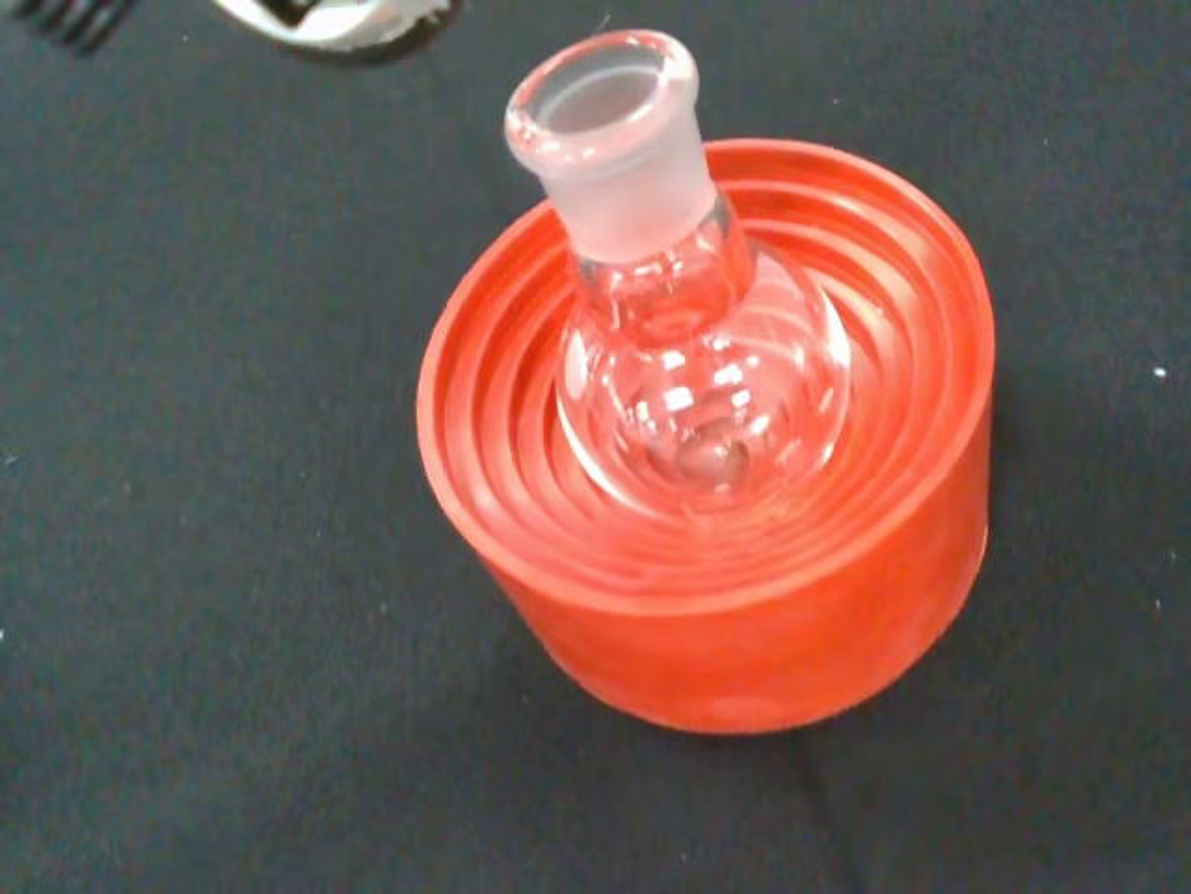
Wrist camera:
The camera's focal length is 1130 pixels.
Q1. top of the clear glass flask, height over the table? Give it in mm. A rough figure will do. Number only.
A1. 99

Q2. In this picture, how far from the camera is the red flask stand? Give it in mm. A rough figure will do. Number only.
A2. 166

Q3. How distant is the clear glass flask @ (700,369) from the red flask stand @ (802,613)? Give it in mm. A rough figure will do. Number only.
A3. 41

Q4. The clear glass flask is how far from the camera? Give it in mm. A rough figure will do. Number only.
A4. 177

